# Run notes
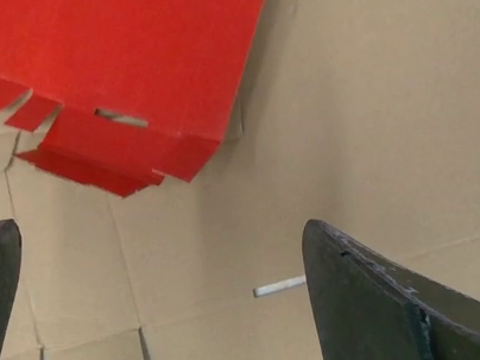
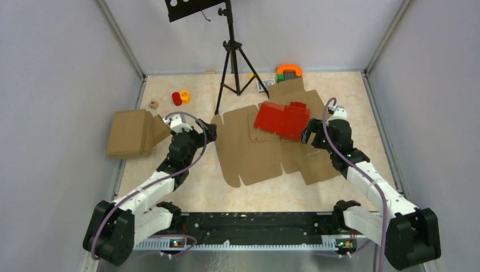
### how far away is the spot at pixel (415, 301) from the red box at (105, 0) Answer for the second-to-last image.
24.6 cm

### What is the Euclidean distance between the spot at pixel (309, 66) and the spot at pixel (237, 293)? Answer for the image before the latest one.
11.6 cm

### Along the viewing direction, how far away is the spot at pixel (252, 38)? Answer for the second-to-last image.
26.2 cm

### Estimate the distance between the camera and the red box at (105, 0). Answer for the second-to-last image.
27.8 cm

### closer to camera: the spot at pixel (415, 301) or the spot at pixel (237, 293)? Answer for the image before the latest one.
The spot at pixel (415, 301)

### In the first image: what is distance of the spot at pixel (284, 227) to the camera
25.2 cm

